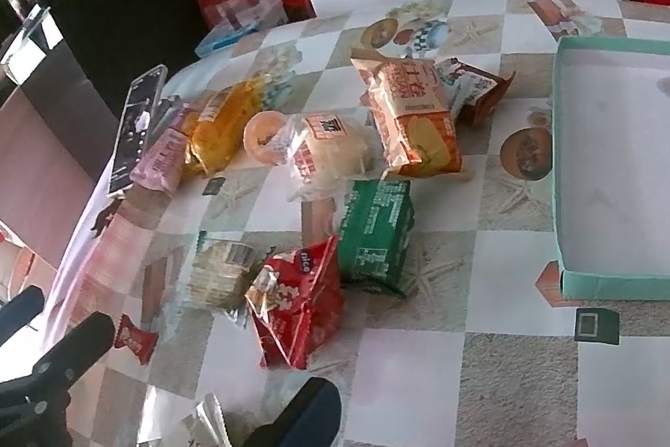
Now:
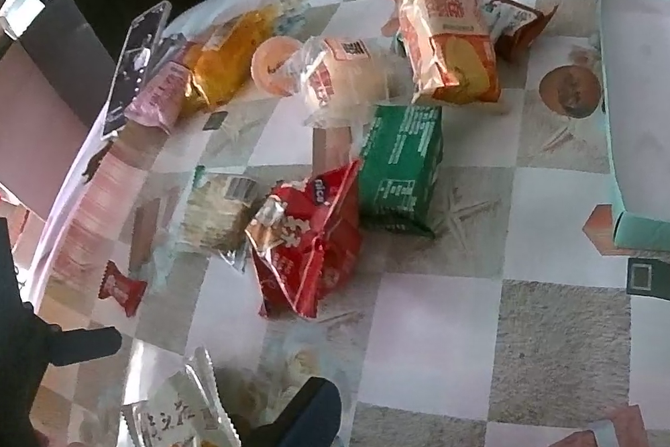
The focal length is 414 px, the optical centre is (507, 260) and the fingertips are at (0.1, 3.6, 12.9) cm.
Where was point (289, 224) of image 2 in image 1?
[281, 290]
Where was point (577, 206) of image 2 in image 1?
[530, 263]
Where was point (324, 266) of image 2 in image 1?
[312, 326]
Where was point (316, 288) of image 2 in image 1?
[306, 345]
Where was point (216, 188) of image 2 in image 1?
[218, 253]
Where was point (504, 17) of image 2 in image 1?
[464, 88]
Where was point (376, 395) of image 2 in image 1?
[360, 433]
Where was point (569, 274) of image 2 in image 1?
[523, 325]
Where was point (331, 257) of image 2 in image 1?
[317, 318]
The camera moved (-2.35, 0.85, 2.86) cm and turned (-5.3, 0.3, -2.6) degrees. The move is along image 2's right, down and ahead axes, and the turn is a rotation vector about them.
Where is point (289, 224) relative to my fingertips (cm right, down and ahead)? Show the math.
Match in image 1: (281, 290)
Lens distortion: too large to triangulate
Depth by eye ≈ 16.2 cm
Right of the camera ≈ -9.5 cm
Down from the camera ≈ -1.6 cm
Offset = (right, down, depth) - fingertips = (-9.5, -1.6, 16.2) - (0.1, 3.6, 12.9) = (-9.6, -5.2, 3.3) cm
Would closing now pinch that exact spot? no
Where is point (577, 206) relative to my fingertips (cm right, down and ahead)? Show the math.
Match in image 1: (530, 263)
Lens distortion: small
With the camera's turn undone = (530, 263) rotated by (5.3, -0.3, 2.6) degrees = (529, 226)
Disparity in x = 529 - 577 = -48 px
Pixels from centre = 529 - 507 = 22 px
Depth = (focal length × move right - pixels from centre × move ahead) / disparity = (414 × (-2.35) - 22 × 2.86) / (-48) = (-972.9 - 62.92) / (-48) = -1035.82 / (-48) = 21.6 cm
Right of the camera = (x - centre x) × depth / focal length = (577 - 507) × 21.6 / 414 = 3.7 cm
Down from the camera = (y - centre y) × depth / focal length = (206 - 260) × 21.6 / 414 = -2.8 cm
Offset = (right, down, depth) - fingertips = (3.7, -2.8, 21.6) - (0.1, 3.6, 12.9) = (3.6, -6.4, 8.7) cm
Would closing now pinch that exact spot? no
